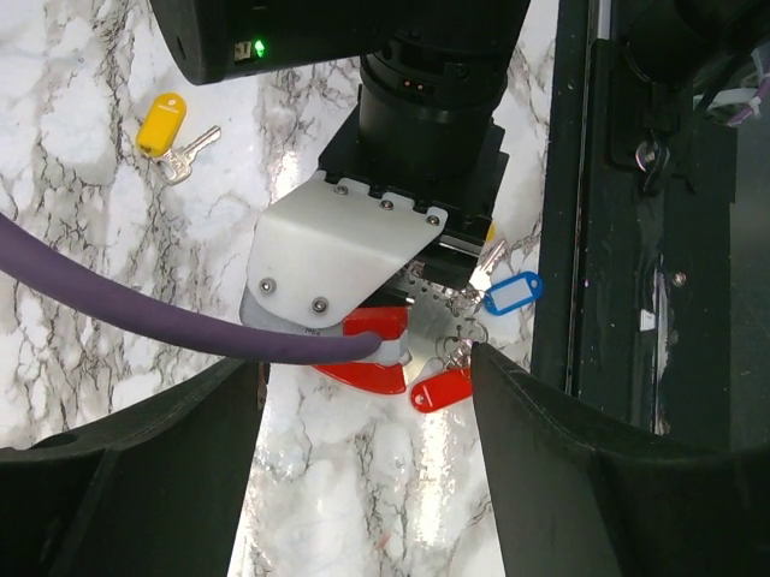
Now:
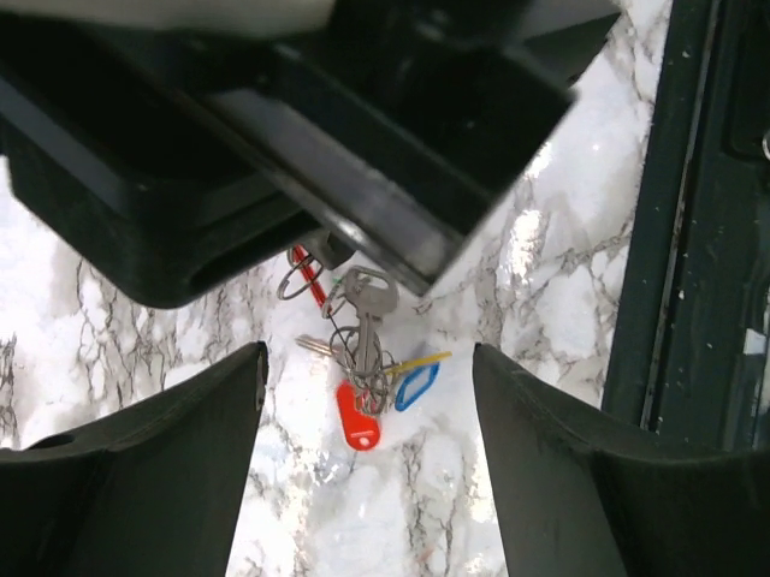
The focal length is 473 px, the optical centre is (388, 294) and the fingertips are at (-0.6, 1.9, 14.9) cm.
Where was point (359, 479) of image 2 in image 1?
[314, 473]
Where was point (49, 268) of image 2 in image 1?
out of view
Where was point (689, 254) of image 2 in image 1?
[589, 249]
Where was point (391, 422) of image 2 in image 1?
[343, 415]
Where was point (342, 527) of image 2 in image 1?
[301, 523]
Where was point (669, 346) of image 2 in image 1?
[581, 329]
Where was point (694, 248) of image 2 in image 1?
[593, 243]
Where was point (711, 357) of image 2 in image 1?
[615, 335]
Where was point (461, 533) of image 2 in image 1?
[415, 516]
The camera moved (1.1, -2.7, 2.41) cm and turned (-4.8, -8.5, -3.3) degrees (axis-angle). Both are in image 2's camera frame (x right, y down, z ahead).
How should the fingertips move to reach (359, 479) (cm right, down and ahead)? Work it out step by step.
Match in image 1: (314, 473)
Lens distortion: small
Without the rotation = (314, 473) rotated by (4.8, 8.5, 3.3) degrees = (377, 425)
Shift in y = 425 - 479 = -54 px
Pixels from centre = 425 - 294 = 131 px
Depth = (focal length × move down - pixels from centre × move ahead) / shift = (473 × (-2.7) - 131 × 2.41) / (-54) = (-1277.1 - 315.71) / (-54) = -1592.81 / (-54) = 29.5 cm
Right of the camera = (x - centre x) × depth / focal length = (359 - 388) × 29.5 / 473 = -1.8 cm
Down from the camera = (y - centre y) × depth / focal length = (479 - 294) × 29.5 / 473 = 11.5 cm
Offset = (right, down, depth) - fingertips = (-1.8, 11.5, 29.5) - (-0.6, 1.9, 14.9) = (-1.2, 9.6, 14.6) cm
Would the fingertips close on that exact spot? no
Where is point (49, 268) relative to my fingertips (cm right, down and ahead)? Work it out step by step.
Match in image 1: out of view, so can't triangulate
Depth by eye ≈ 30.0 cm
Right of the camera ≈ -21.8 cm
Down from the camera ≈ -1.6 cm
Offset = (right, down, depth) - fingertips = (-21.8, -1.6, 30.0) - (-0.6, 1.9, 14.9) = (-21.2, -3.5, 15.1) cm
Would the fingertips close on that exact spot? no
